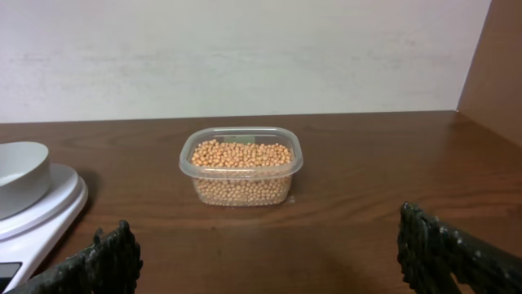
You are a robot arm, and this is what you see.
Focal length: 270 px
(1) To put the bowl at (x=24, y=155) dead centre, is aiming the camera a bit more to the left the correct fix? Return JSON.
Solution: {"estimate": "yes"}
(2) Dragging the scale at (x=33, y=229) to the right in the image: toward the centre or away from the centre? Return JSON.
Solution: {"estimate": "toward the centre"}
